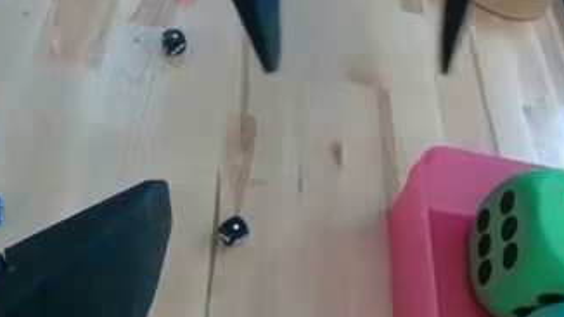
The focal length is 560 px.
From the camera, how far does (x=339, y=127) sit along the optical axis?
0.426 m

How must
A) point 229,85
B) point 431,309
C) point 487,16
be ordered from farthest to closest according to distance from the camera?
point 487,16
point 229,85
point 431,309

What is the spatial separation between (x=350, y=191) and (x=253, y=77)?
0.113m

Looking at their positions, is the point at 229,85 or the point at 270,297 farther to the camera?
the point at 229,85

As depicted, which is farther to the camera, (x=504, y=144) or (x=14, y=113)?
(x=504, y=144)

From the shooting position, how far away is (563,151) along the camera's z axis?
47.5cm

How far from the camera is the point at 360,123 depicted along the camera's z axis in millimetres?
431

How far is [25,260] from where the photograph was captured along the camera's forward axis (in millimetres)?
77

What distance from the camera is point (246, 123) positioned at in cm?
40.5

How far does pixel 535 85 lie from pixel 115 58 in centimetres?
37.0

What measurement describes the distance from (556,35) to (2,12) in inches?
19.82

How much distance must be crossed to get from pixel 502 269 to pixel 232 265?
16.5 cm

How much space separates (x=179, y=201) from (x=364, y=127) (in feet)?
0.500

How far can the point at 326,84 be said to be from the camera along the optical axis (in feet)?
1.453

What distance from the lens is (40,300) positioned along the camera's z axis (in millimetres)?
72

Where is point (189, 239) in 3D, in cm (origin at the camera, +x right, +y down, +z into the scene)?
(-5.5, 4.9, 35.4)

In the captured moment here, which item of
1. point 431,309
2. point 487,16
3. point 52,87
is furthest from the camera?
point 487,16

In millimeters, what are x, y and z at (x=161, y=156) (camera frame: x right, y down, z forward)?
(-77, -2, 376)

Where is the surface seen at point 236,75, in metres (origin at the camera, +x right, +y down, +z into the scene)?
(-0.033, -0.062, 0.424)

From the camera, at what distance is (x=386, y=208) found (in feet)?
1.311

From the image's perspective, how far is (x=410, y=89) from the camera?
0.465 meters

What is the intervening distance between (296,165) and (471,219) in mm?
137

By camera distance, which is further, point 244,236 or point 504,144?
point 504,144
